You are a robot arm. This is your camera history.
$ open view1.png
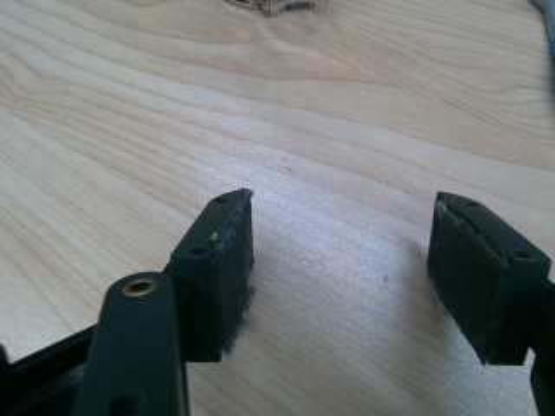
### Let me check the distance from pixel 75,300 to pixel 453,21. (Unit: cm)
17.7 cm

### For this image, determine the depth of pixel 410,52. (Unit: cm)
14.9 cm

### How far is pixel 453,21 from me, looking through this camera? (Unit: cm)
15.8 cm

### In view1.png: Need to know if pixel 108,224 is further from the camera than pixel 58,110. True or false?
false

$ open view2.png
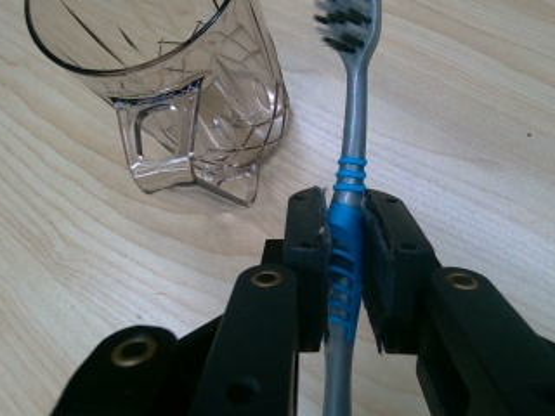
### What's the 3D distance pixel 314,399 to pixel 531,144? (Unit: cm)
16.5 cm

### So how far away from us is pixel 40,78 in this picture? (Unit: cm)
26.4 cm

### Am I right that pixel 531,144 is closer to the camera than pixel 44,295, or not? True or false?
true

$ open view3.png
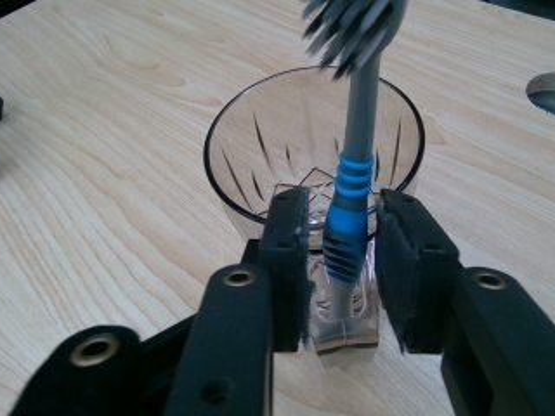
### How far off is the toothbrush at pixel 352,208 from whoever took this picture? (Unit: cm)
7.5 cm

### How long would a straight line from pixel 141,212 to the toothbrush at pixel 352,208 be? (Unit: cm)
21.3 cm

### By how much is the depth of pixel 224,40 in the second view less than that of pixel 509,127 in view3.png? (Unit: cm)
12.1 cm

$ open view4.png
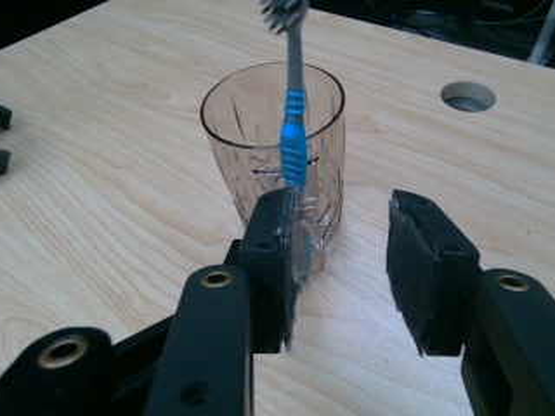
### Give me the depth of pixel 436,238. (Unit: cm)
7.6 cm

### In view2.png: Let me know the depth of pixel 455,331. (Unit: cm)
6.0 cm

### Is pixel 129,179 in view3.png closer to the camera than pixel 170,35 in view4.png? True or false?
true

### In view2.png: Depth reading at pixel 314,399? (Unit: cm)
17.3 cm

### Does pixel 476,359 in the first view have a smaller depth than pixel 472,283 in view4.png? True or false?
false

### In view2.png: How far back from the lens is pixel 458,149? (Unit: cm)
18.8 cm

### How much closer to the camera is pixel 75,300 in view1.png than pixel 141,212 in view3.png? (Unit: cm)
15.3 cm

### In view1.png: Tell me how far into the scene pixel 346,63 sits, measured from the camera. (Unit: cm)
14.8 cm

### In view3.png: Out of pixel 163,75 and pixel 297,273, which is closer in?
pixel 297,273

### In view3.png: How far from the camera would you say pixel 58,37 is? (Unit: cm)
42.2 cm

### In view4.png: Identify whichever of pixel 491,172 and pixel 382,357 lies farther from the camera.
pixel 491,172

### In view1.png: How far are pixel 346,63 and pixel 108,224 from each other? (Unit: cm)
10.5 cm

